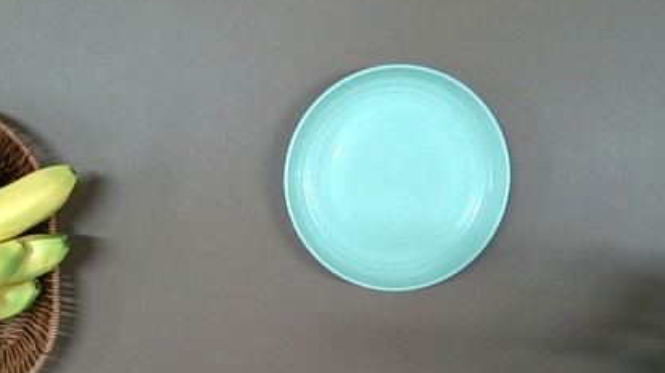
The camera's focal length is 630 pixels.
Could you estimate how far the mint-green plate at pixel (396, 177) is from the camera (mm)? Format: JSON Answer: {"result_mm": 571}
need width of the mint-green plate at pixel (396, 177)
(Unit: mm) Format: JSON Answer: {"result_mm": 200}
